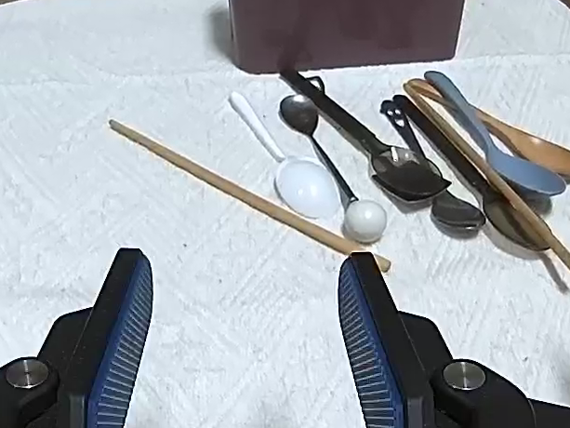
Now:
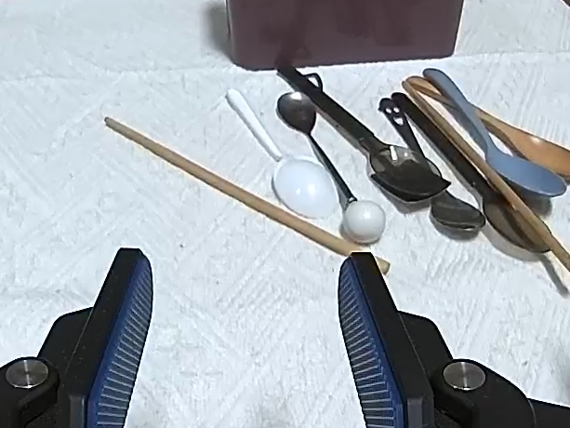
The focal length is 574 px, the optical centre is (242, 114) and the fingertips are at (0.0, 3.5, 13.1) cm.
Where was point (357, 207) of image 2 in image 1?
[359, 207]
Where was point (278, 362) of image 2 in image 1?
[280, 359]
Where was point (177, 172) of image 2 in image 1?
[181, 174]
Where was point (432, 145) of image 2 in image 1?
[433, 146]
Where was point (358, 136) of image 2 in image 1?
[360, 137]
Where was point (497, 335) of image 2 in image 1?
[498, 333]
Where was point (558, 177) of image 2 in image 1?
[558, 176]
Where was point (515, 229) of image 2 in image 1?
[515, 228]
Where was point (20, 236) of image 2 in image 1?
[26, 237]
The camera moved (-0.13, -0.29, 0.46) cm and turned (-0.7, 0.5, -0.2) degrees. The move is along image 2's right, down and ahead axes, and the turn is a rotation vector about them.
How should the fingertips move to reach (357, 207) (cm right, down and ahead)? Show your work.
Same point in image 1: (359, 207)
Lens distortion: small
With the camera's turn undone = (359, 207) rotated by (0.7, -0.5, 0.2) degrees = (353, 200)
Parallax in y = 200 - 207 = -7 px, too small to triangulate
Depth ~ 28.5 cm
Right of the camera ~ 5.9 cm
Down from the camera ~ 4.7 cm
Offset = (right, down, depth) - fingertips = (5.9, 4.7, 28.5) - (0.0, 3.5, 13.1) = (5.9, 1.2, 15.4) cm
Is that point where the fingertips would close? no
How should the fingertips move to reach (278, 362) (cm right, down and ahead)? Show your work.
Same point in image 1: (280, 359)
Lens distortion: too large to triangulate
Depth ~ 22.9 cm
Right of the camera ~ 1.6 cm
Down from the camera ~ 10.6 cm
Offset = (right, down, depth) - fingertips = (1.6, 10.6, 22.9) - (0.0, 3.5, 13.1) = (1.6, 7.1, 9.8) cm
Is that point where the fingertips would close? no
